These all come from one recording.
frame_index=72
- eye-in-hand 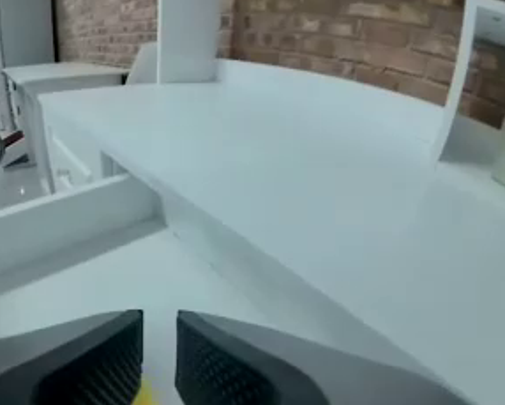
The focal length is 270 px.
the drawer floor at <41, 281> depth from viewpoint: 23.2 cm.
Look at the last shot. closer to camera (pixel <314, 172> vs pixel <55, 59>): Pixel <314, 172>.
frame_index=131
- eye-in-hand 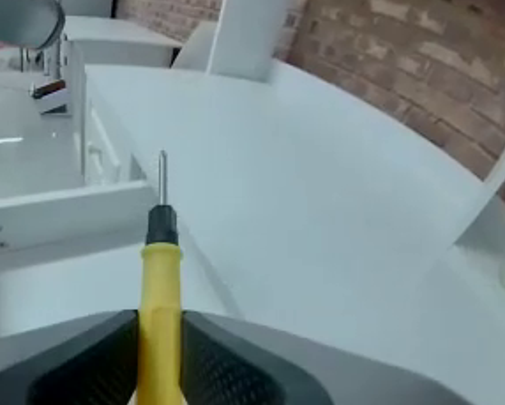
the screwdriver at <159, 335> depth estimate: 10.5 cm.
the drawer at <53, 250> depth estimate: 28.6 cm.
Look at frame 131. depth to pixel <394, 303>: 27.2 cm.
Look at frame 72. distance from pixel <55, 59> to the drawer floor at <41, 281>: 282.9 cm.
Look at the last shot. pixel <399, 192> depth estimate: 51.3 cm.
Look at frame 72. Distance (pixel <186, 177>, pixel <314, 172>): 14.7 cm.
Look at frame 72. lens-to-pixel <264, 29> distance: 81.4 cm.
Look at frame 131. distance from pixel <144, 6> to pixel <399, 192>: 205.8 cm.
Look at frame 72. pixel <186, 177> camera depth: 23.9 cm.
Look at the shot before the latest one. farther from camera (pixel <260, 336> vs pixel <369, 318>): Pixel <369, 318>.
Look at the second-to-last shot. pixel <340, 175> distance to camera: 31.2 cm.
